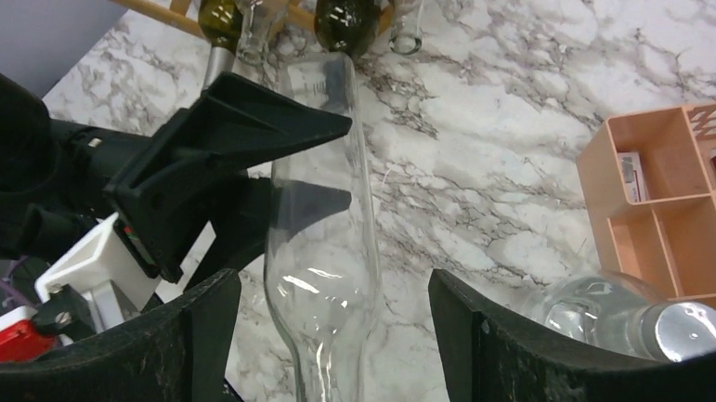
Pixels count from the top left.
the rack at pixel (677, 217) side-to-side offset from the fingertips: right: 30.2 cm
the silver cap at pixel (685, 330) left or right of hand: right
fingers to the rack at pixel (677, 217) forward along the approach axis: 15.5 cm
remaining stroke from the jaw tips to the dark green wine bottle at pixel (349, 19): 37.1 cm
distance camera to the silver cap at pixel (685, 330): 18.3 cm
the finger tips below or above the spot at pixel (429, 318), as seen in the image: above
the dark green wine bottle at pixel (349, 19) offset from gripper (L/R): right: 0.5 cm
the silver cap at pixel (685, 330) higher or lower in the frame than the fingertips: lower
